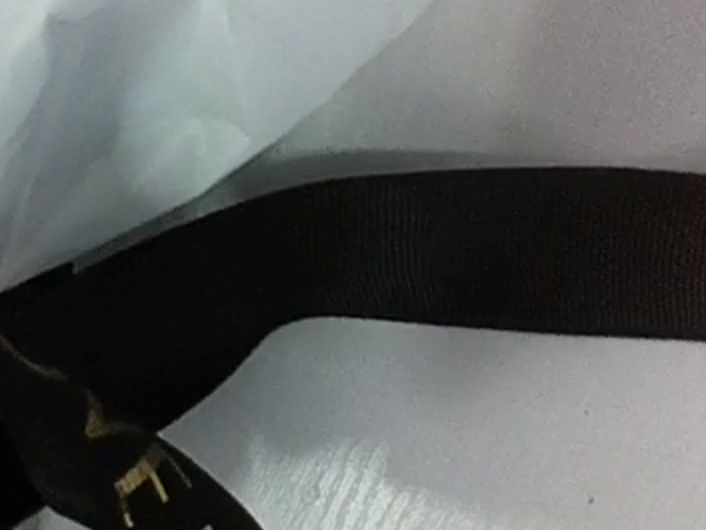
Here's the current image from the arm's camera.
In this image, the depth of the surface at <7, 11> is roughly 9.8 centimetres.
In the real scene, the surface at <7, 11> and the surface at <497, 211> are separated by 8.4 centimetres, point to point.
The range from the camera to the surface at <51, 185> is 10.5 centimetres.
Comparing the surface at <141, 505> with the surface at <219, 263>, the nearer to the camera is the surface at <141, 505>.
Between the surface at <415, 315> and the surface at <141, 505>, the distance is 5.0 centimetres.
